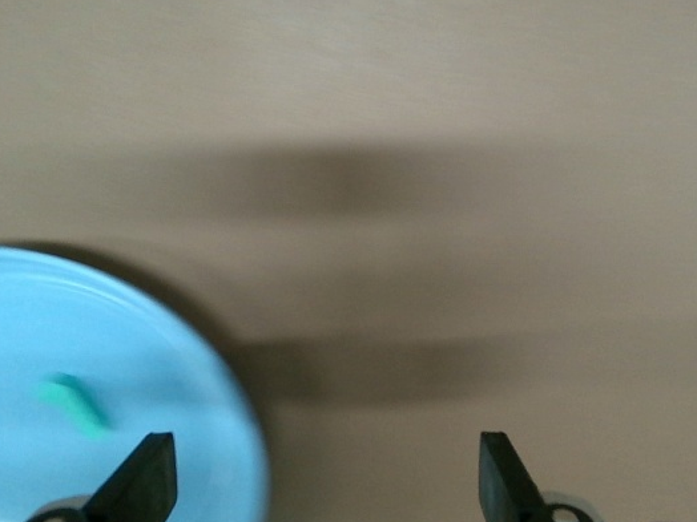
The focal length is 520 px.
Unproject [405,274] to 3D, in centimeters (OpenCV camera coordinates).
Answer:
(2.4, 0.6, 22.1)

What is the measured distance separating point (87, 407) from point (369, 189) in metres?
0.150

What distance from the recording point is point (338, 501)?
9.86 inches

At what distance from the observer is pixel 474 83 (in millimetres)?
201

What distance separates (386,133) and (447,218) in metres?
0.044

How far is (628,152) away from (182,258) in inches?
7.51

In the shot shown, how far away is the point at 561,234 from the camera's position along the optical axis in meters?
0.218

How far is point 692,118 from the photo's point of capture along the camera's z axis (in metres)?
0.207

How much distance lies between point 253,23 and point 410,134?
0.241 ft

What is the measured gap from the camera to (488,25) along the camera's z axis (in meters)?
0.195

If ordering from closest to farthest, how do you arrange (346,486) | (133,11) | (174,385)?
(133,11) < (174,385) < (346,486)

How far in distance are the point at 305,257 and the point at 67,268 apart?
0.091 metres

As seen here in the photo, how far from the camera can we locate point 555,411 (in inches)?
9.50

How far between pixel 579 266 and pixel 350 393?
116 millimetres

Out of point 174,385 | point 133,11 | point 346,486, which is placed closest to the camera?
point 133,11

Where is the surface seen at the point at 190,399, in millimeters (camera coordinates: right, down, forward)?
(-66, 58, 219)

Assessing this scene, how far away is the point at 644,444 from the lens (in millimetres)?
248

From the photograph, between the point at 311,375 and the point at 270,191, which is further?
the point at 311,375

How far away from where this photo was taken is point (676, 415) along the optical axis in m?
0.244

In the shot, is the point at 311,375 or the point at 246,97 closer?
the point at 246,97

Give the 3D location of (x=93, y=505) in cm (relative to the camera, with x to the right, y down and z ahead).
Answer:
(-5.7, 5.5, 11.7)

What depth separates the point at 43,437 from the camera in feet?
0.743

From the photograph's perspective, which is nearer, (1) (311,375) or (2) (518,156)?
(2) (518,156)
